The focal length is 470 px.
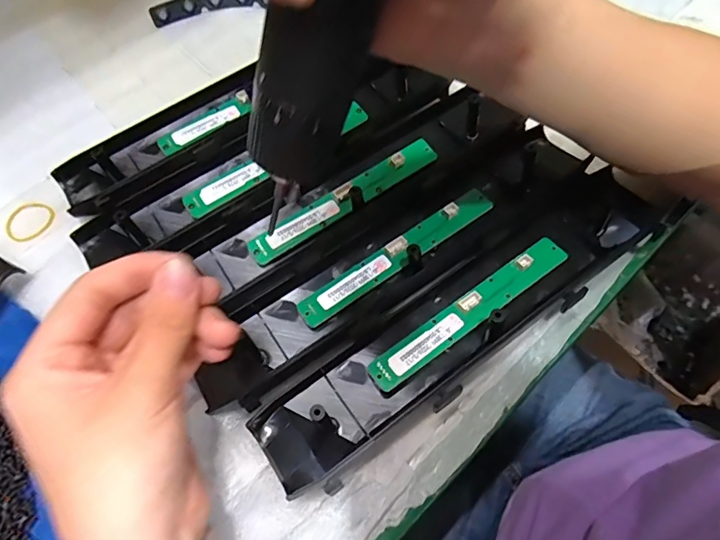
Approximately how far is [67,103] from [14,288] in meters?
0.14

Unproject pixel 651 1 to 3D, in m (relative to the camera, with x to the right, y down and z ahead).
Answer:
(0.251, -0.231, 0.407)

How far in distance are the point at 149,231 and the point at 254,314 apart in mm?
92

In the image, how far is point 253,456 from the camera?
25.4cm

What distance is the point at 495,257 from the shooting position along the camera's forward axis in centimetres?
29.5

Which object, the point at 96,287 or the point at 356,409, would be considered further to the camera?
the point at 356,409

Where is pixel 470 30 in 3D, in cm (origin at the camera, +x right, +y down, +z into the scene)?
(3.7, -8.0, 15.7)

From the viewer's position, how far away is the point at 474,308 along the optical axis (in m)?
0.28

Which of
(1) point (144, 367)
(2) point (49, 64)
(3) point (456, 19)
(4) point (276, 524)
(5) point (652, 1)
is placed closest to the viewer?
(3) point (456, 19)

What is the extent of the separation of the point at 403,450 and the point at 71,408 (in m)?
0.16

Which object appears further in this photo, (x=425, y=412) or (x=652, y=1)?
(x=652, y=1)

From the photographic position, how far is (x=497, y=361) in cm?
27.8

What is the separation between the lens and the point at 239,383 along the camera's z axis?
26.6cm

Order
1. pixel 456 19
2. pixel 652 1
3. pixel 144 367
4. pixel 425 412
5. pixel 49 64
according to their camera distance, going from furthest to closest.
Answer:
1. pixel 652 1
2. pixel 49 64
3. pixel 425 412
4. pixel 144 367
5. pixel 456 19

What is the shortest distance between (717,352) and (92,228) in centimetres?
109.5

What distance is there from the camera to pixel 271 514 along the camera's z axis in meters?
0.24

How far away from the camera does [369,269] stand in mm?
287

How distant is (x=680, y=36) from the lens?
22.8cm

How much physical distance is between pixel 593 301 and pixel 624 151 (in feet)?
0.31

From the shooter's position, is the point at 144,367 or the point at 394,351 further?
the point at 394,351

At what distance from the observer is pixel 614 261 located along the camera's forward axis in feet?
0.98

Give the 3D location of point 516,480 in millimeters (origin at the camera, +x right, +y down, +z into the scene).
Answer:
(143, 192, 431)

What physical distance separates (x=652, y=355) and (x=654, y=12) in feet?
2.57
